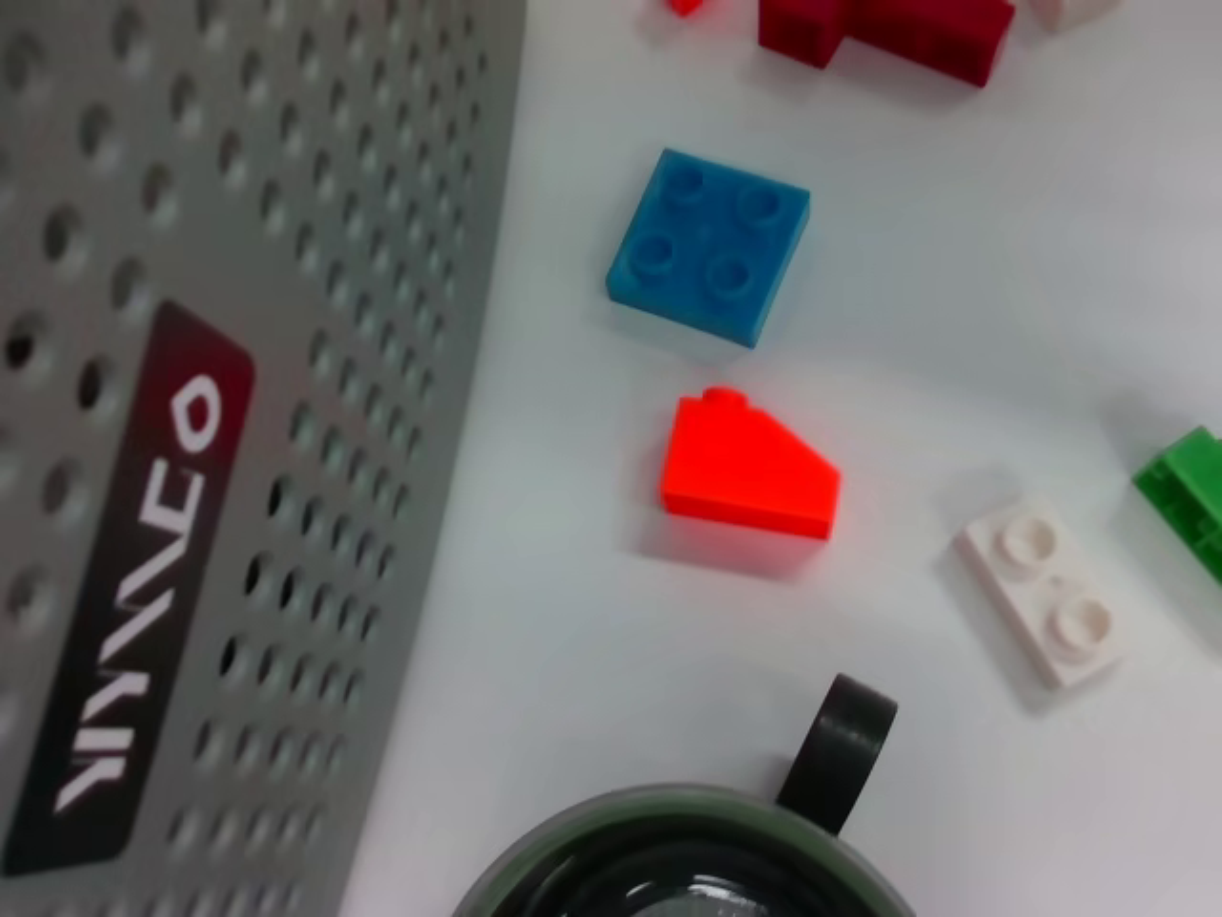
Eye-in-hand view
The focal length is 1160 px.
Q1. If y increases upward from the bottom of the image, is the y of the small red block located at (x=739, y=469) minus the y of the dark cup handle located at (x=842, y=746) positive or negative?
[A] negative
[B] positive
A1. B

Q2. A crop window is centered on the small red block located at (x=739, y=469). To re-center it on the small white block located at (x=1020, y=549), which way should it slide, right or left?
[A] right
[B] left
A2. A

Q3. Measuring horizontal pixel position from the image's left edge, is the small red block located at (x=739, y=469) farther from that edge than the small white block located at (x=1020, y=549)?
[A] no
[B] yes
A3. A

